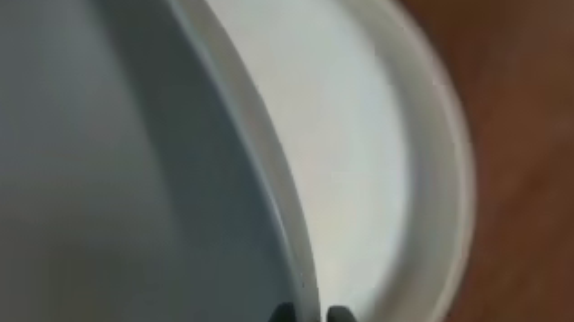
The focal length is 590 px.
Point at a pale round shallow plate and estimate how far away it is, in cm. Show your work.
Pixel: (346, 73)
Endpoints: (278, 135), (434, 59)
Span in the image = √((434 − 278)² + (135 − 59)²) = 174 px
Real span ≈ 5.8 cm
Depth = focal length × real span / span in the image = 590 × 5.8 / 174 = 19.7 cm
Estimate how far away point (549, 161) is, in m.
0.202
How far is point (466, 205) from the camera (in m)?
0.205
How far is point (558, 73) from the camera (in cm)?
19.6
